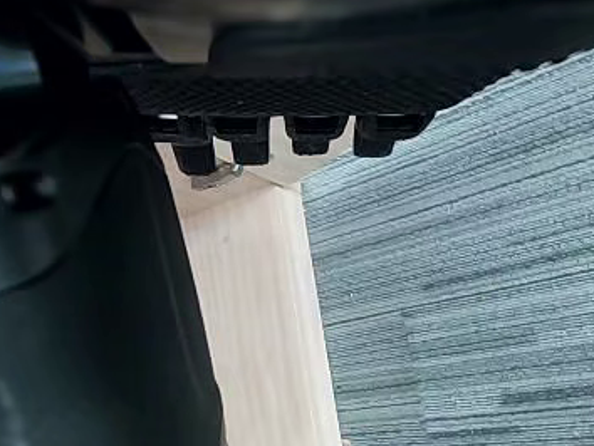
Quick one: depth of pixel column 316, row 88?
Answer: About 7.5cm
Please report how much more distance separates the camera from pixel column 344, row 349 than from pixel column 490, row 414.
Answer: About 11.4cm
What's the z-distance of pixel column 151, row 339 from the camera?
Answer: About 6.1cm
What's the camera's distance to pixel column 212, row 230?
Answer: About 75.6cm
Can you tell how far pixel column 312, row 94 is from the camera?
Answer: About 7.9cm
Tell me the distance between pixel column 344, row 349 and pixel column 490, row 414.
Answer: About 20.3cm
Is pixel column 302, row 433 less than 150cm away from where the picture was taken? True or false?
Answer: True
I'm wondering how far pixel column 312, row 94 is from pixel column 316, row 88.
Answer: About 0.4cm
